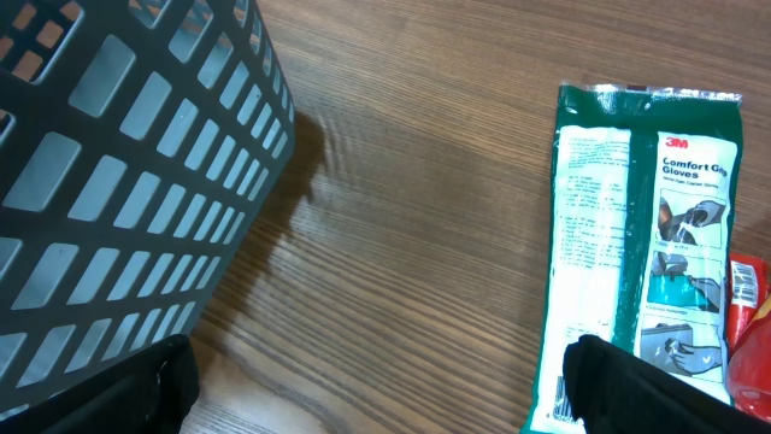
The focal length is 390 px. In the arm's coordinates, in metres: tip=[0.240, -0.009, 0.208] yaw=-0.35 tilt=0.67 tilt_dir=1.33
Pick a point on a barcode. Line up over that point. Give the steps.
Barcode: at (745, 279)
Where the gripper would land: (406, 319)
Error right in the picture: about 0.248 m
Error up in the picture: about 0.032 m
Picture right, in the arm's axes = (cos(yaw), sin(yaw)) = (cos(-0.35), sin(-0.35)) = (0.939, -0.343)
Picture up, in the arm's axes = (-sin(yaw), cos(yaw)) = (0.343, 0.939)
Move = error right * picture right + error up * picture up = 0.248 * (0.939, -0.343) + 0.032 * (0.343, 0.939) = (0.244, -0.055) m
Target = tip + move = (0.240, -0.009) + (0.244, -0.055) = (0.484, -0.064) m
Distance to move = sqrt(0.244^2 + (-0.055)^2) = 0.250 m
Lined up before moving (within 0.02 m)? 0.250 >= 0.02, so no
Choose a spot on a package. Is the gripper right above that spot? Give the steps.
Package: at (646, 151)
Where the gripper would land: (406, 319)
Error right in the picture: about 0.187 m
Error up in the picture: about 0.130 m
Picture right, in the arm's axes = (cos(yaw), sin(yaw)) = (cos(-0.35), sin(-0.35)) = (0.939, -0.343)
Picture up, in the arm's axes = (-sin(yaw), cos(yaw)) = (0.343, 0.939)
Move = error right * picture right + error up * picture up = 0.187 * (0.939, -0.343) + 0.130 * (0.343, 0.939) = (0.220, 0.058) m
Target = tip + move = (0.240, -0.009) + (0.220, 0.058) = (0.460, 0.049) m
Distance to move = sqrt(0.220^2 + 0.058^2) = 0.228 m
Lined up (within 0.02 m)? 0.228 >= 0.02, so no
